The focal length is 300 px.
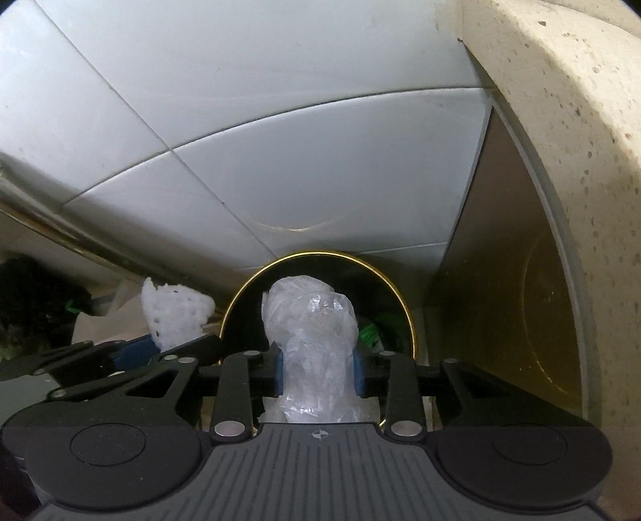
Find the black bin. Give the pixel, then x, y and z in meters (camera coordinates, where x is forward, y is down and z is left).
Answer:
[395,299], at (0.325, 0.031, -0.082)

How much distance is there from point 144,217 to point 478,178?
326mm

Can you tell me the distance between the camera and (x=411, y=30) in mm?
116

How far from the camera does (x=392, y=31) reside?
0.118 meters

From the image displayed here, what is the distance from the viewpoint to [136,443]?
45 millimetres

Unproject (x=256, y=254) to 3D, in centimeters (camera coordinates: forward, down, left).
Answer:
(38.4, -2.2, 8.3)

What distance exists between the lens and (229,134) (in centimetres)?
19.0

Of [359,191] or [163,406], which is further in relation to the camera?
[359,191]

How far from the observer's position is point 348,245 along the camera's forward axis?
0.368 m

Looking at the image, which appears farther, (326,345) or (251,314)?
(251,314)

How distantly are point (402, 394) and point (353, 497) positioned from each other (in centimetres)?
3.7

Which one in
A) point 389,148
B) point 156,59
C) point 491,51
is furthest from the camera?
point 389,148

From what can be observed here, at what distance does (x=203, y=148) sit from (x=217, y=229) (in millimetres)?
129

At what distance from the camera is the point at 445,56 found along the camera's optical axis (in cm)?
12.9

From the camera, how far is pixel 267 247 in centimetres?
36.4

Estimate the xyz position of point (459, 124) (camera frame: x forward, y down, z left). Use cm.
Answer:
(17.9, -10.5, -9.9)

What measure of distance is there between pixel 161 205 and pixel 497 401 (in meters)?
0.302

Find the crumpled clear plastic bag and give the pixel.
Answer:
(311, 317)

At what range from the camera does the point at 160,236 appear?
1.055 feet
